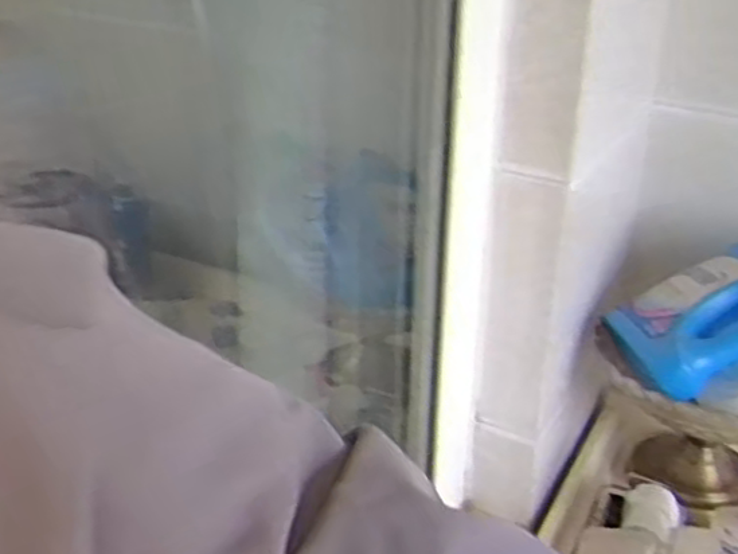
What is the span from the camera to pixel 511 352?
0.967 meters

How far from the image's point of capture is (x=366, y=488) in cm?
22.0

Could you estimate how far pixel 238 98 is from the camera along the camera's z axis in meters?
1.036

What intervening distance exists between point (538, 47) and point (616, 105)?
0.476 metres

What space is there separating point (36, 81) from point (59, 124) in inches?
3.07

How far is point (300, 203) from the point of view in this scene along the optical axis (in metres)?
1.017

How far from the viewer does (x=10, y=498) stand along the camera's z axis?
0.156 m

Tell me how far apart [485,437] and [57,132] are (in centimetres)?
94.0

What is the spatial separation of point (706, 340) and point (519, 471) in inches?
9.86

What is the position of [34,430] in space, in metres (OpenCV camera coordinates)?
(-0.058, 0.027, 0.157)

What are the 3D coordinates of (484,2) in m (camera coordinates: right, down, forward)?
(0.106, -0.251, 0.823)

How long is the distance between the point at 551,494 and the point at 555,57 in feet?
1.650

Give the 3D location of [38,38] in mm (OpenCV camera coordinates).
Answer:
(-540, -390, 1492)

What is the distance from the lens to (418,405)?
2.938 feet

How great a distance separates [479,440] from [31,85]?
3.250 ft

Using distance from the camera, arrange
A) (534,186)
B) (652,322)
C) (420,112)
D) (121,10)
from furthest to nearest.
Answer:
(121,10)
(652,322)
(534,186)
(420,112)

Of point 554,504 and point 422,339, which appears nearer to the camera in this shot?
point 422,339

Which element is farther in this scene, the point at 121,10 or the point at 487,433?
the point at 121,10

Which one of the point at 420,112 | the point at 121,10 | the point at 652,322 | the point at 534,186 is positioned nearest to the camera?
the point at 420,112

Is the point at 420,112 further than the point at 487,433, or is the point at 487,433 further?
the point at 487,433

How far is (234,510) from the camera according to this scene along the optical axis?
0.203 m

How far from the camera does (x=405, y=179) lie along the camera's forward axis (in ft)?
2.773

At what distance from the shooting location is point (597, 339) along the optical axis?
106.7 cm
